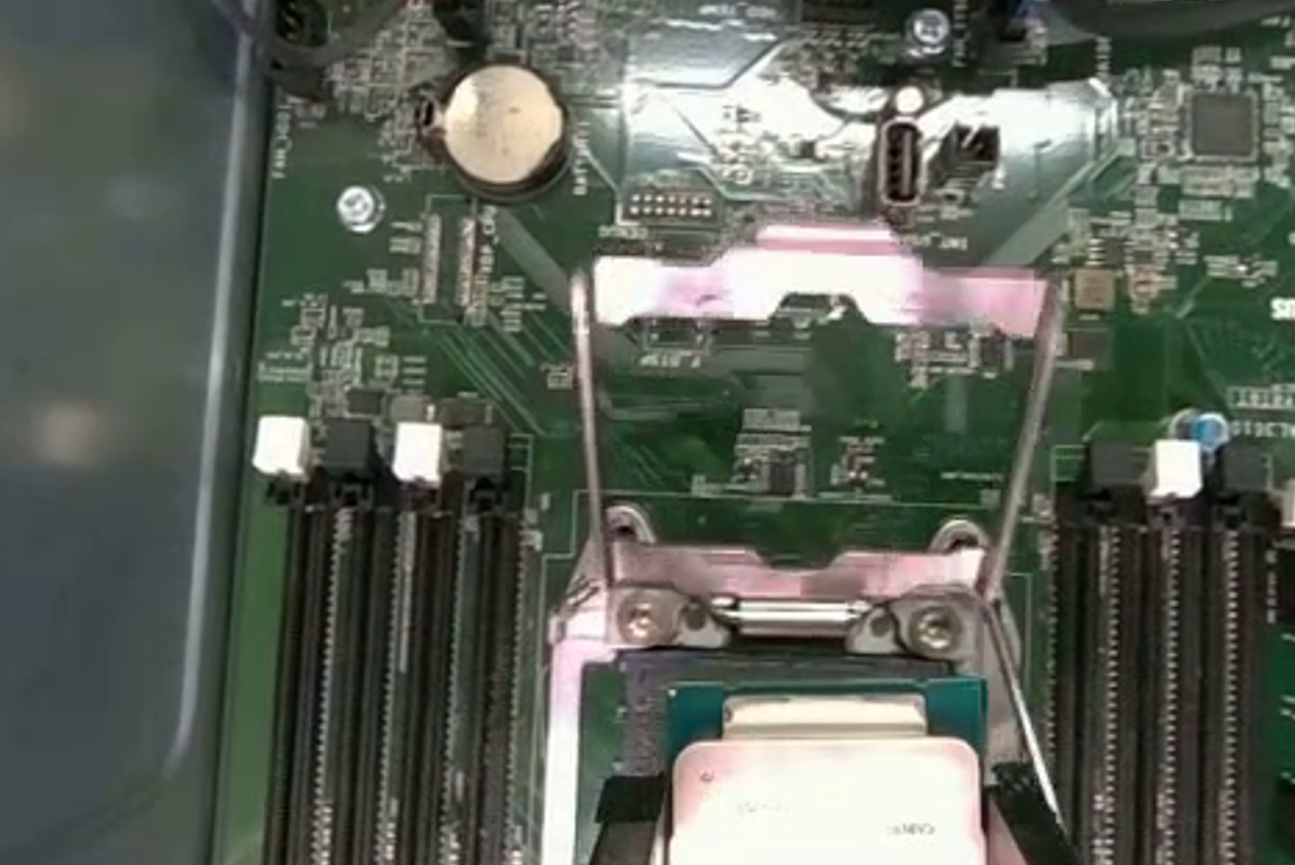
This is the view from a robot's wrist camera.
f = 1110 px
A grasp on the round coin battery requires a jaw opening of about 19 millimeters.
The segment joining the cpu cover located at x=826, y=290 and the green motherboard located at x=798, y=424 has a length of 23 millimeters.
